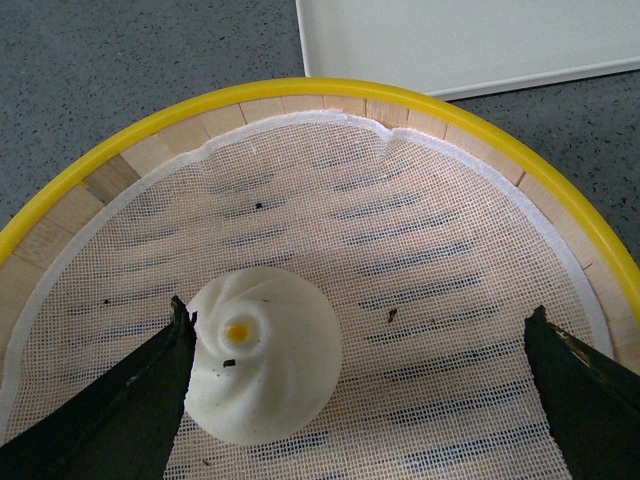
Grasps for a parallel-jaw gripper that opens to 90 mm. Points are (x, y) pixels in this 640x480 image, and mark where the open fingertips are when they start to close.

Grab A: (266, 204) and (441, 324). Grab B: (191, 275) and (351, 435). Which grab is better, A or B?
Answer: B

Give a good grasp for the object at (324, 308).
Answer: [[187, 457], [335, 269]]

